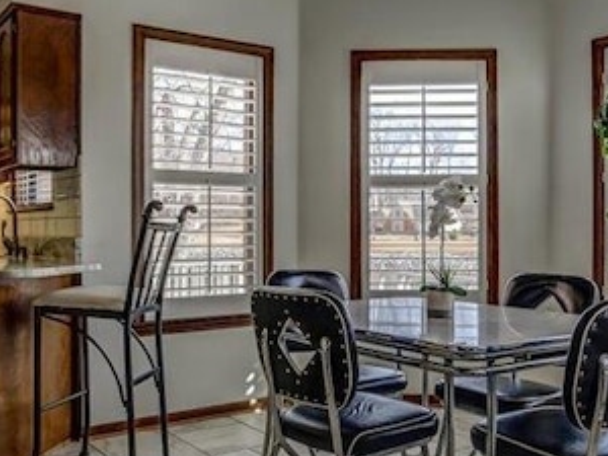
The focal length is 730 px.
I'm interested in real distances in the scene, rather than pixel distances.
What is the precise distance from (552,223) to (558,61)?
975mm

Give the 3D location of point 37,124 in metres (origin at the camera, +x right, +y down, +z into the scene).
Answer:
(-1.32, -0.51, 3.62)

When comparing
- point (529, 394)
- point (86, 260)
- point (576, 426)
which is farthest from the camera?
point (86, 260)

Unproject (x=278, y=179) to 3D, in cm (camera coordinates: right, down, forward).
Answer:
(-15, -29, 439)

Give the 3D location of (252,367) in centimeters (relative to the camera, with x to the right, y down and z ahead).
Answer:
(-31, 84, 433)

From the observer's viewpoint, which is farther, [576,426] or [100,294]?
[100,294]

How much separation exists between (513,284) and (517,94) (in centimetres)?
156

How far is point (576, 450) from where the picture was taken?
200 centimetres

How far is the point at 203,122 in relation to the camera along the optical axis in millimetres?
4160

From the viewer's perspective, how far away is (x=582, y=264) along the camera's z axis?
423 centimetres

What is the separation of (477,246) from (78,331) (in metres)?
2.36

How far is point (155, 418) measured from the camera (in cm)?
396

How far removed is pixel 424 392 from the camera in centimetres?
295

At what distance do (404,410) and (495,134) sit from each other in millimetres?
2444

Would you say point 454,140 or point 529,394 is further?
point 454,140

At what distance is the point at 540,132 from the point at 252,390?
2.32 meters

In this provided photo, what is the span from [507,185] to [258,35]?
1.74 metres

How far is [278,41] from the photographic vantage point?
4.42 metres

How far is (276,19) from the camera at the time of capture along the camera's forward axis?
14.5 ft

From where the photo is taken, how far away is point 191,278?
13.5 ft

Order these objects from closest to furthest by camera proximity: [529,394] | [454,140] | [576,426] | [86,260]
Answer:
[576,426]
[529,394]
[86,260]
[454,140]

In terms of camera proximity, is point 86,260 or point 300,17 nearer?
point 86,260

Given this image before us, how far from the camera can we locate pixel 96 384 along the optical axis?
3.78m
